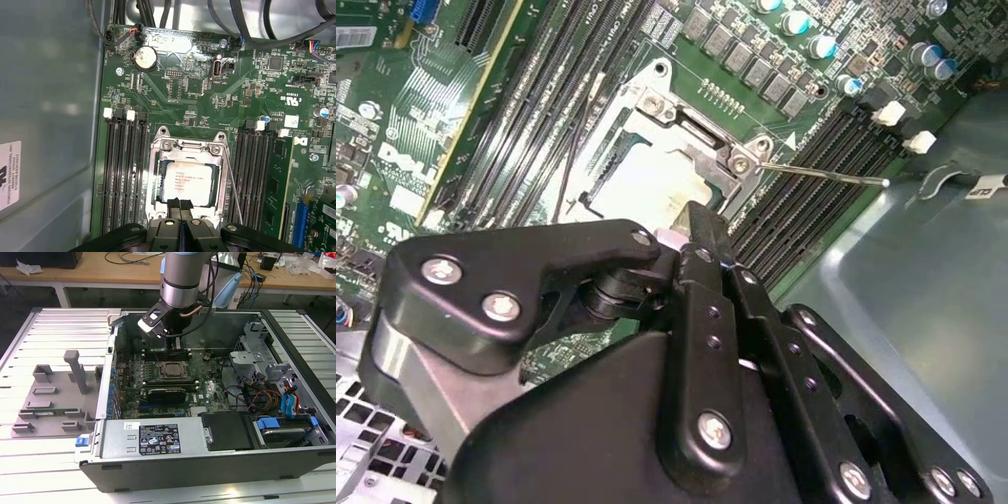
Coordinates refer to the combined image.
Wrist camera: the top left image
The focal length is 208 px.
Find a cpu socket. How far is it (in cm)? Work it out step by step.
Position in the image: (186, 149)
Opposite edges: (148, 172), (226, 179)
Span in the image = √((226 - 148)² + (179 - 172)²) = 78 px
Actual span ≈ 7.6 cm
Distance = focal length × actual span / span in the image = 208 × 7.6 / 78 = 20.3 cm
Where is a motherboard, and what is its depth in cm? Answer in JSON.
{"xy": [199, 95], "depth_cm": 20.0}
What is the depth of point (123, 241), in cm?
9.6
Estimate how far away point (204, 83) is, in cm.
19.9
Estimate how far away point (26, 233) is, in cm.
11.3
